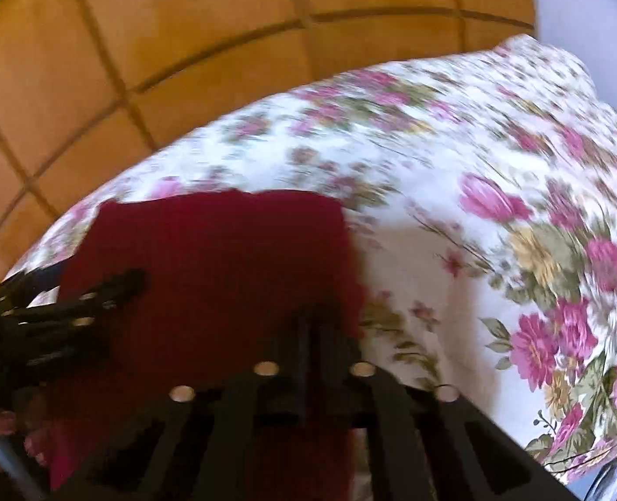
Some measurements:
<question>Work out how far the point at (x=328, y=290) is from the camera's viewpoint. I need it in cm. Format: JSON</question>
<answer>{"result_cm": 12.0}</answer>
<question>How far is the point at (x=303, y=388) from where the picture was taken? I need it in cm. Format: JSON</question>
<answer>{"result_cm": 7.0}</answer>
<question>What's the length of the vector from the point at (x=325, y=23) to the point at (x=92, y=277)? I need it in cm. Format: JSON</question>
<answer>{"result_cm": 56.7}</answer>
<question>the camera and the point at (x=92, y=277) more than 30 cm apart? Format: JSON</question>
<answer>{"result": false}</answer>
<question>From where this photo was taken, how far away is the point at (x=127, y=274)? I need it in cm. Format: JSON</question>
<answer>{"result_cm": 12.9}</answer>
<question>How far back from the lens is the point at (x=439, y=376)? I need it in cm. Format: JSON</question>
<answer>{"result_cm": 11.5}</answer>
